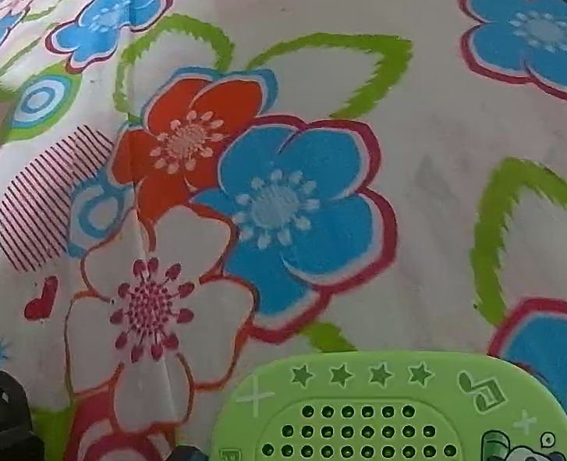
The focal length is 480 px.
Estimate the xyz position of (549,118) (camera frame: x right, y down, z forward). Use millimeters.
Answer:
(94, -45, 155)

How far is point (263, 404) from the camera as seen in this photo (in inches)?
4.36

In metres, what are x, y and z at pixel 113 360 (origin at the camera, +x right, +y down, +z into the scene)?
(-0.054, 0.037, 0.140)

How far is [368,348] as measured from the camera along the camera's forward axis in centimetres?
12.6

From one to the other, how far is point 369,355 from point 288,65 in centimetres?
12.6

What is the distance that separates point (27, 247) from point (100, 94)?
2.99 inches

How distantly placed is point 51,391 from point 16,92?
6.73 inches

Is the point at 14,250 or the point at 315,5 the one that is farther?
the point at 315,5

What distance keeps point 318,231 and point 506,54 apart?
11.2 centimetres

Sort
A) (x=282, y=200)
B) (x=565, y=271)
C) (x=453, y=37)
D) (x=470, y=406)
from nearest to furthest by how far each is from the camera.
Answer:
(x=470, y=406)
(x=565, y=271)
(x=282, y=200)
(x=453, y=37)

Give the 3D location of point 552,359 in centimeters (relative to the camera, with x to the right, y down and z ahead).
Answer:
(7.3, 3.4, 11.3)

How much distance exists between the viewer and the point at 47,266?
16.4 cm

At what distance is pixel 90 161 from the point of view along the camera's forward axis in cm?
18.3

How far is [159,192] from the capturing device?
0.551 feet

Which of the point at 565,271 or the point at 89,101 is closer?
the point at 565,271

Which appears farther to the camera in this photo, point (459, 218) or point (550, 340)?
point (459, 218)

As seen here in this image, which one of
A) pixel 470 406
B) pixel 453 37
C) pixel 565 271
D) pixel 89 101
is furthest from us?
pixel 89 101

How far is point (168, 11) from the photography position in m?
0.231

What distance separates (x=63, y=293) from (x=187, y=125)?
0.249 ft

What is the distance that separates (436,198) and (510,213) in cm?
2.4

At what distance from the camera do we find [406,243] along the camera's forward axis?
139 millimetres

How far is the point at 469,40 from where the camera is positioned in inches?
7.14

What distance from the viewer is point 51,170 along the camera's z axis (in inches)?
7.42
